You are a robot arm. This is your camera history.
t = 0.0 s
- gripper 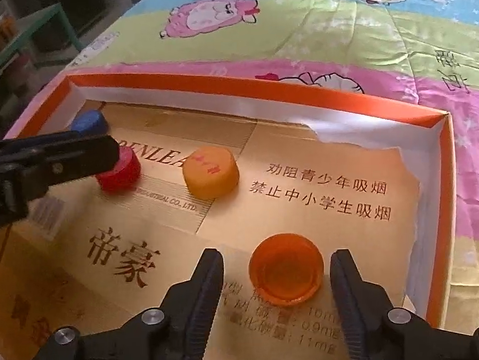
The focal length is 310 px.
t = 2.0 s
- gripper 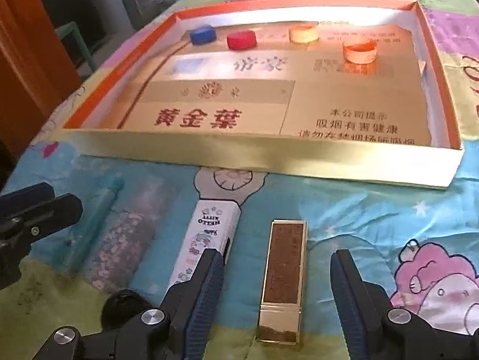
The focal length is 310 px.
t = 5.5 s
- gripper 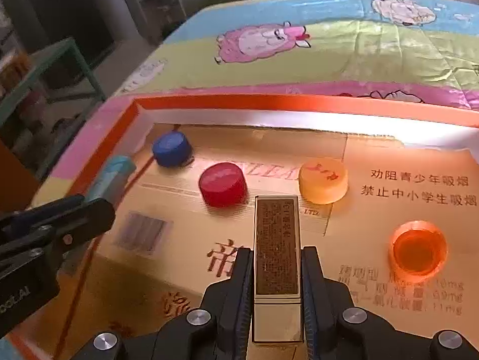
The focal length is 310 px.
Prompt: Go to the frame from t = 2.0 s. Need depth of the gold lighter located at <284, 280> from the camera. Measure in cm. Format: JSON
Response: {"estimate_cm": 13.1}

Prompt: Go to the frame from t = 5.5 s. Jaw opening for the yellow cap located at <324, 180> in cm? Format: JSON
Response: {"estimate_cm": 2.9}

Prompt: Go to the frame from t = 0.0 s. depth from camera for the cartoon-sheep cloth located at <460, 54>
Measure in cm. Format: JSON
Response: {"estimate_cm": 22.7}

